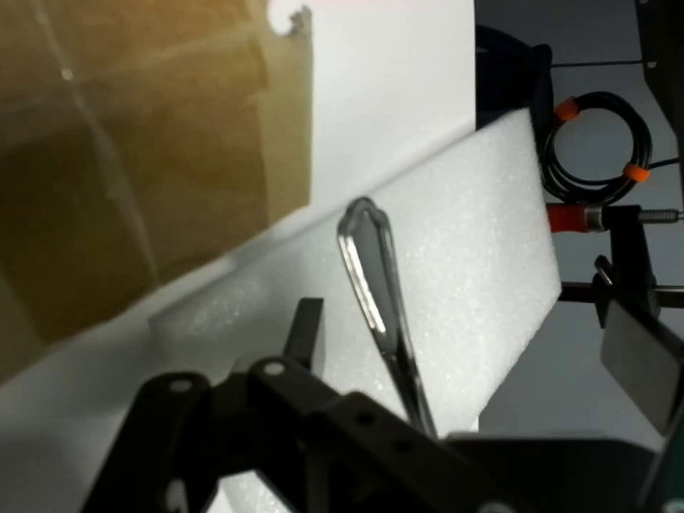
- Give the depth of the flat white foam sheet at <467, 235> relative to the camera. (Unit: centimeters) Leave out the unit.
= 23.5
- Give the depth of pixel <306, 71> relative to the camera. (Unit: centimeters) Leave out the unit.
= 17.6
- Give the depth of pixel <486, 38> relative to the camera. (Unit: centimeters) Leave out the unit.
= 136.4
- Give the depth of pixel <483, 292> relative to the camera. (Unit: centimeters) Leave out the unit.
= 24.2
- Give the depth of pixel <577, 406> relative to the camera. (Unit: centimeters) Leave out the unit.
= 123.7
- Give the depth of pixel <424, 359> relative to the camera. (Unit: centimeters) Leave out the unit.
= 20.5
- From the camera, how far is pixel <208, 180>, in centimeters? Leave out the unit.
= 14.7
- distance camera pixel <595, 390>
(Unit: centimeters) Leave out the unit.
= 121.3
